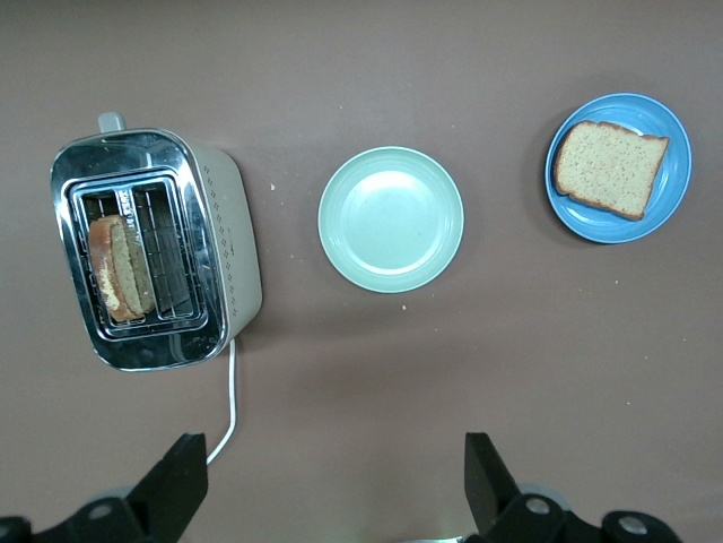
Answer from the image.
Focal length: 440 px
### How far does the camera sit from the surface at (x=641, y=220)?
roughly 60.5 cm

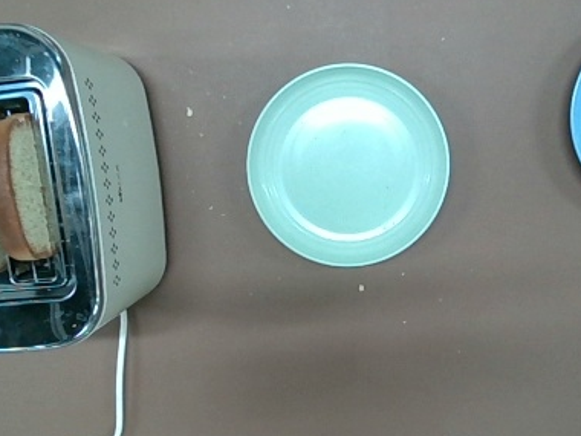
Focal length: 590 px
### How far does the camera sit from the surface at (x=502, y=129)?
roughly 58.4 cm

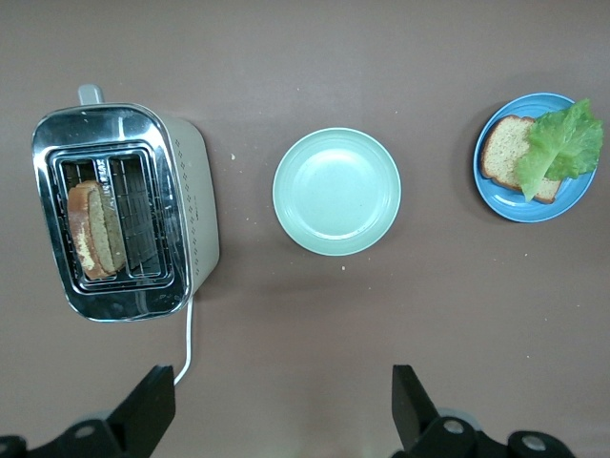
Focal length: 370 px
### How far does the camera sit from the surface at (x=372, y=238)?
roughly 59.4 cm

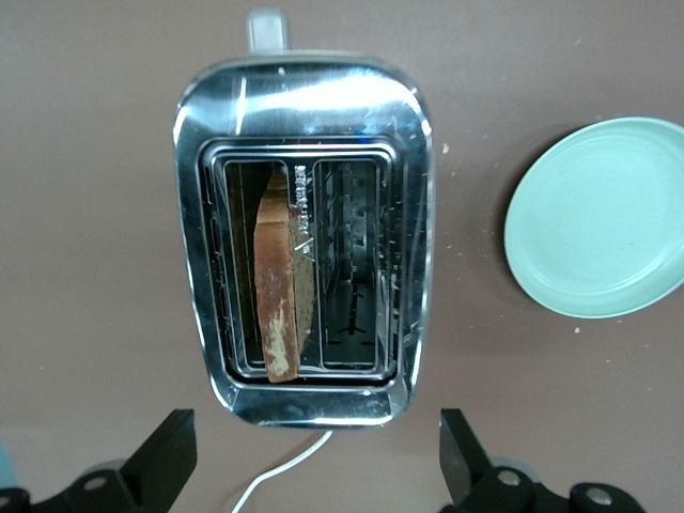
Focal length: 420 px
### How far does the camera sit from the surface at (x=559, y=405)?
roughly 49.9 cm

